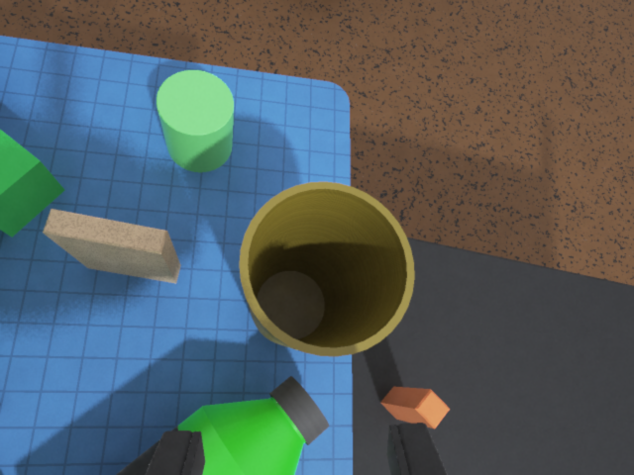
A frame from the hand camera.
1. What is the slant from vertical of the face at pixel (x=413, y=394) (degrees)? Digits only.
0
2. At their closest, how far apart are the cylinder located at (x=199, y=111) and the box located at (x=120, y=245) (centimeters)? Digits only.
6
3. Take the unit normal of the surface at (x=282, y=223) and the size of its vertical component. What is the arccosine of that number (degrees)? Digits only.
84
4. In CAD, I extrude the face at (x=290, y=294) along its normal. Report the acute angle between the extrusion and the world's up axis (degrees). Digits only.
0
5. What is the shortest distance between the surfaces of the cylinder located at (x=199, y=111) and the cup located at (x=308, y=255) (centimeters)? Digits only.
7
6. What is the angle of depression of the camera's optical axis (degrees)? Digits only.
70
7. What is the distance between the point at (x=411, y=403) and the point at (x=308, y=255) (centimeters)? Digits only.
9
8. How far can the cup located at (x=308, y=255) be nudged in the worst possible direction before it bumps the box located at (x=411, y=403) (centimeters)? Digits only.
5
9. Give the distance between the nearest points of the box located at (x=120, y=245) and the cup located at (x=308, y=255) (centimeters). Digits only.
4
